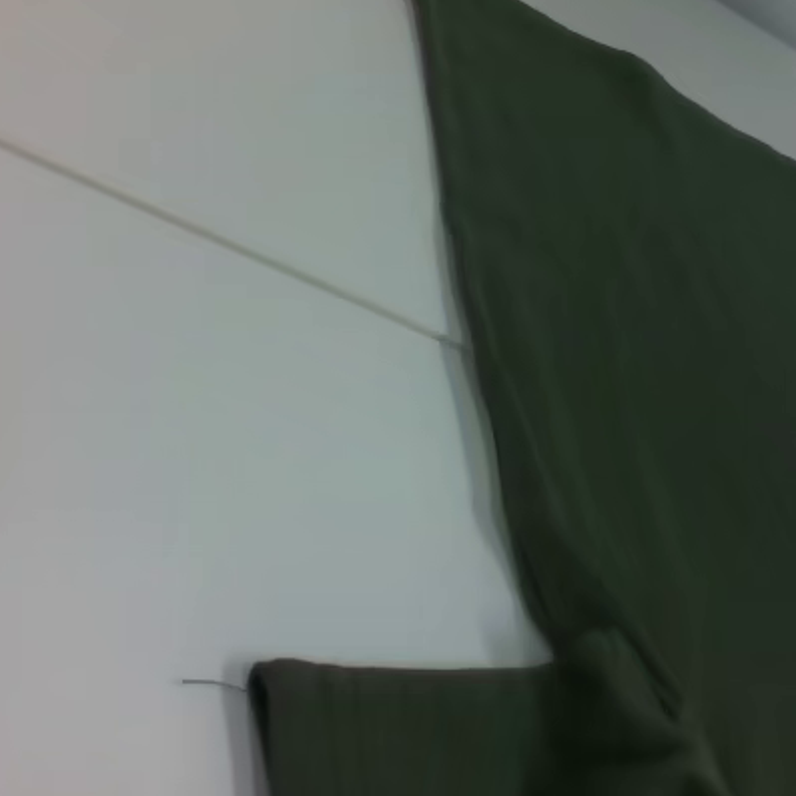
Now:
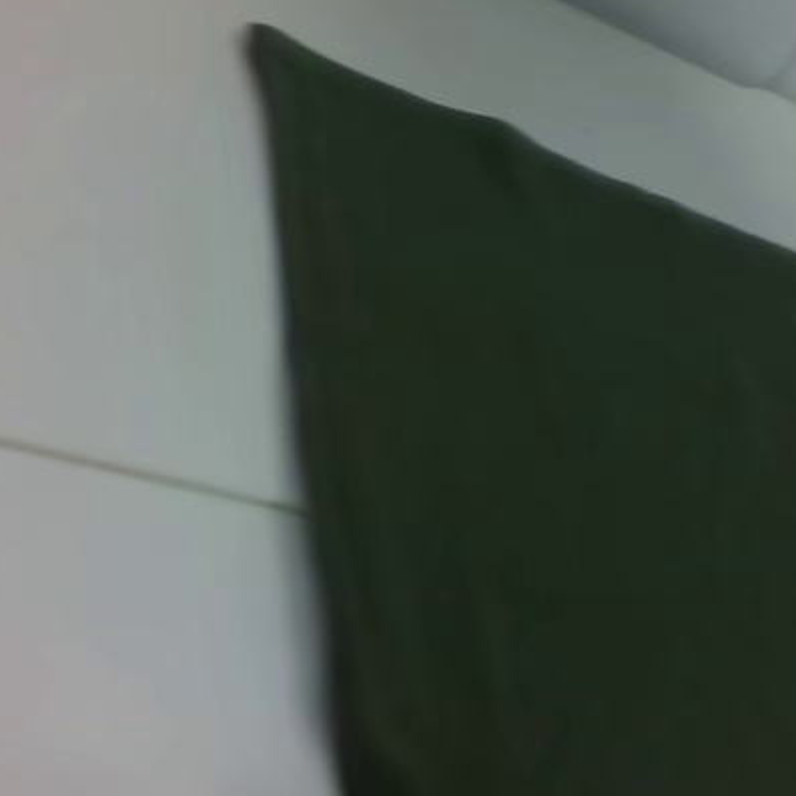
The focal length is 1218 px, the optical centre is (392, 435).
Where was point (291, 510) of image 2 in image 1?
[454, 345]
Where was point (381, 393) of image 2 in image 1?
[538, 262]
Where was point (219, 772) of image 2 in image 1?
[395, 555]
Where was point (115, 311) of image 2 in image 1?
[282, 139]
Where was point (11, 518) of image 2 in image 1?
[189, 290]
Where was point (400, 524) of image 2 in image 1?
[561, 376]
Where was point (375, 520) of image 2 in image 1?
[538, 367]
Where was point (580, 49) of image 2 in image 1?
[704, 24]
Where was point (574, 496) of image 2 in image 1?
[726, 391]
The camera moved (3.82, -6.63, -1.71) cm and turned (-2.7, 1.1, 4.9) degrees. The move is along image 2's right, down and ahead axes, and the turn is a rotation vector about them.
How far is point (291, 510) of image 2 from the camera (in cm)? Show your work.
In image 1: (454, 345)
Lens distortion: small
Corrected for the turn = (454, 345) rotated by (2.7, -1.1, -4.9) degrees = (420, 283)
Disparity in y = 283 - 510 = -227 px
Pixels from centre = 283 - 435 = -152 px
Depth = (focal length * move down - pixels from centre * move ahead) / disparity = (1218 * (-6.63) - (-152) * (-1.71)) / (-227) = (-8075.34 - 259.92) / (-227) = -8335.26 / (-227) = 36.7 cm
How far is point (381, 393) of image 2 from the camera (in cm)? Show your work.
In image 1: (538, 262)
Lens distortion: small
Corrected for the turn = (538, 262) rotated by (2.7, -1.1, -4.9) degrees = (498, 193)
Disparity in y = 193 - 393 = -200 px
Pixels from centre = 193 - 435 = -242 px
Depth = (focal length * move down - pixels from centre * move ahead) / disparity = (1218 * (-6.63) - (-242) * (-1.71)) / (-200) = (-8075.34 - 413.82) / (-200) = -8489.16 / (-200) = 42.4 cm
